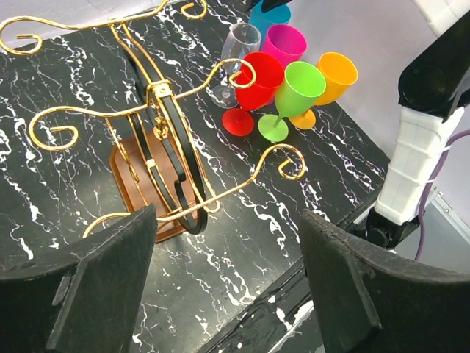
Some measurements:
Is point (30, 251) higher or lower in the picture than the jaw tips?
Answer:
Lower.
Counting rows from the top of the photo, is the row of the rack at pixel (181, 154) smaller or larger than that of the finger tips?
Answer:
Smaller.
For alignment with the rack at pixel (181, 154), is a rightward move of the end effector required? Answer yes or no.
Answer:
No.
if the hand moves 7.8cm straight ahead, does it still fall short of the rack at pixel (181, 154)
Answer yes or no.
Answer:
Yes.
